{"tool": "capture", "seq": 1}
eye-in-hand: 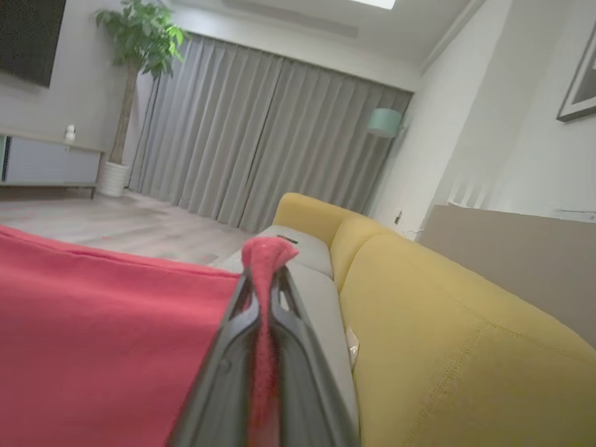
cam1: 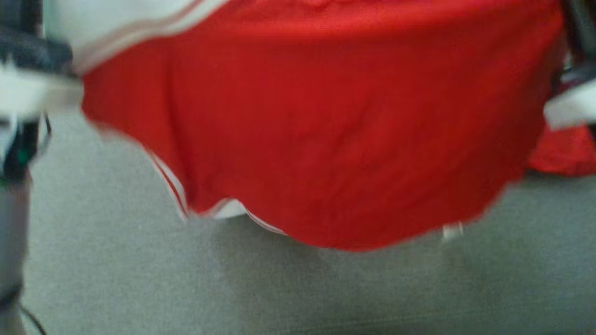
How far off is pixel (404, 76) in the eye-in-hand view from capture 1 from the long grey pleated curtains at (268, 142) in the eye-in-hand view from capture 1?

1.66 m

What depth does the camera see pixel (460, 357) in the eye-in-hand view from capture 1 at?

0.52 m

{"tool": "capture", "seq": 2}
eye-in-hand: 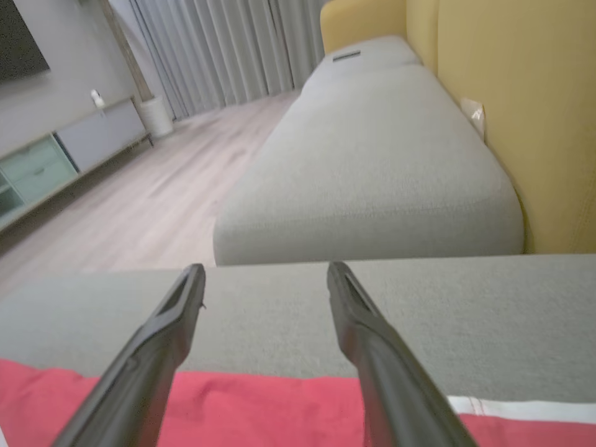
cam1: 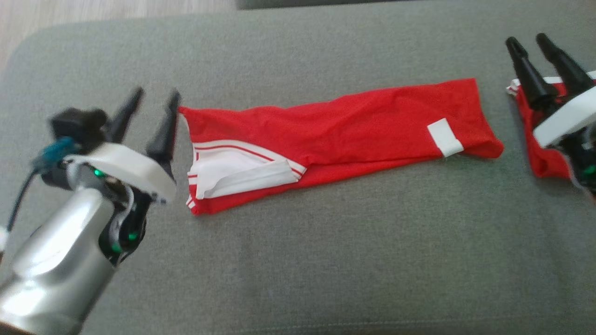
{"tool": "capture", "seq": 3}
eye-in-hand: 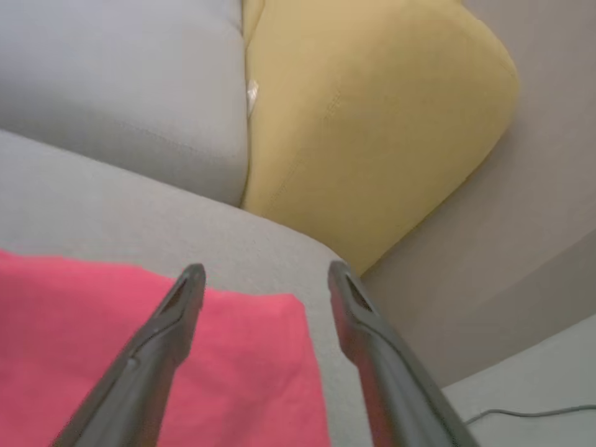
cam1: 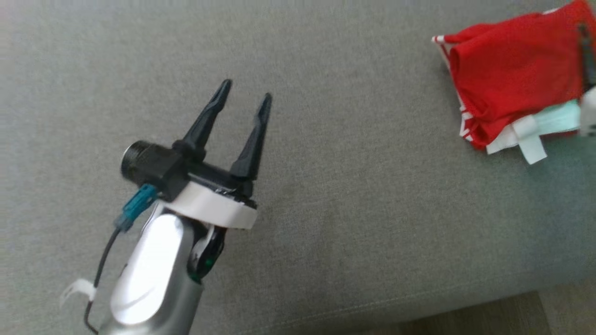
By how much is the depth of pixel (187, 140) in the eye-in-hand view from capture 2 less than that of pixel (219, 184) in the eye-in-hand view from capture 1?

1.02 m

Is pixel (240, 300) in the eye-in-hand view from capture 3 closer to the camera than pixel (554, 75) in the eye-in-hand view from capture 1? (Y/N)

Y

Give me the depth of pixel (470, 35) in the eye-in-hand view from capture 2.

0.83 m

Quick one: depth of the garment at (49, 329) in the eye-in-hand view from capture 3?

0.12 m

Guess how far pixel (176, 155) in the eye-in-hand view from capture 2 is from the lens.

2.51 m

